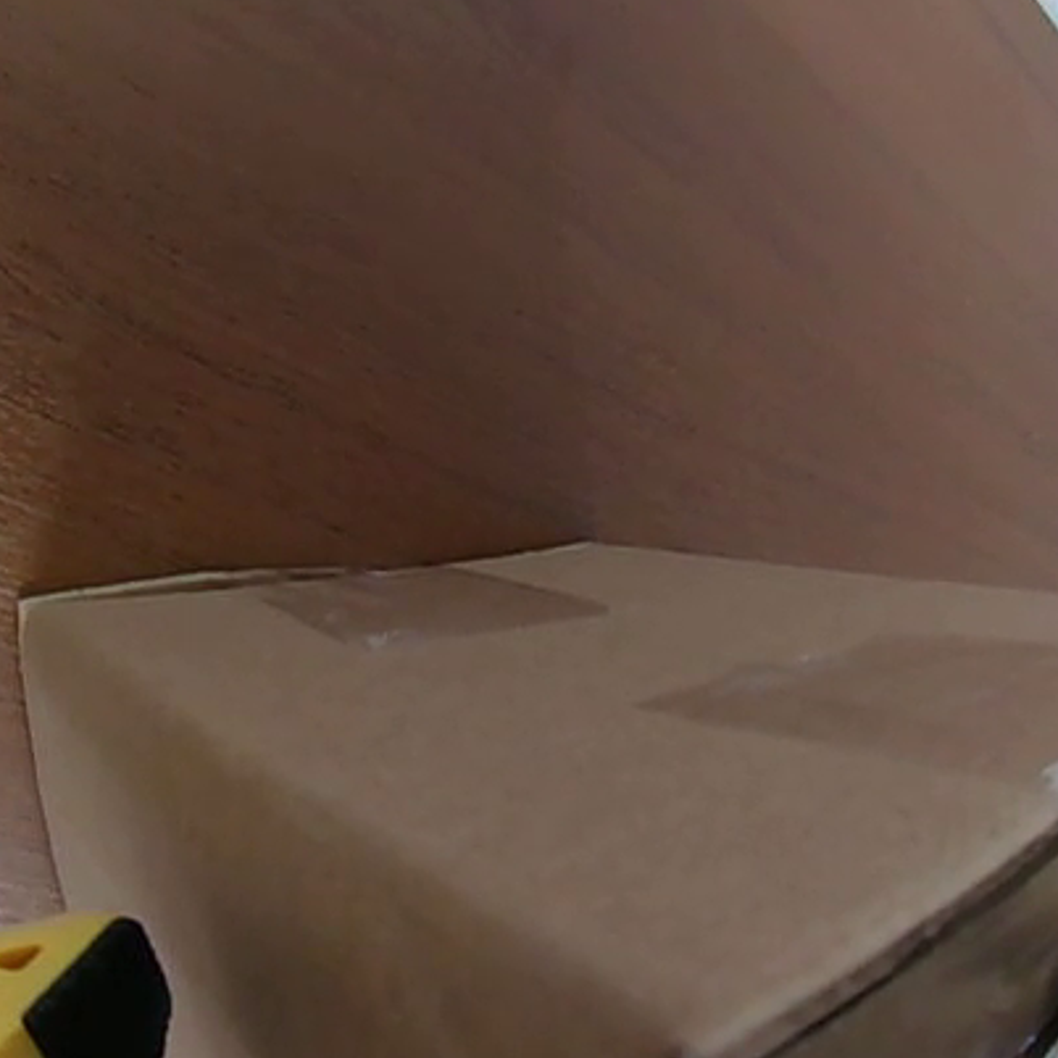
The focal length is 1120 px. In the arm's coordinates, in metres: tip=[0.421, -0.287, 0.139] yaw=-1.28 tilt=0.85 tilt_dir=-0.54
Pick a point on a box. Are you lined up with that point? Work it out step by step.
Box: pixel (590, 869)
Spot straight below the gripper: (652, 974)
Error right in the image: about -0.017 m
Error up in the image: about 0.018 m
Image right, in the arm's axes = (cos(yaw), sin(yaw)) = (cos(-1.28), sin(-1.28)) = (0.287, -0.958)
Image up, in the arm's axes = (-sin(yaw), cos(yaw)) = (0.958, 0.287)
Move = error right * image right + error up * image up = -0.017 * (0.287, -0.958) + 0.018 * (0.958, 0.287) = (0.012, 0.021) m
Target = tip + move = (0.421, -0.287) + (0.012, 0.021) = (0.433, -0.266) m
Distance to move = sqrt(0.012^2 + 0.021^2) = 0.024 m
Lined up (within 0.02 m)? 0.024 >= 0.02, so no
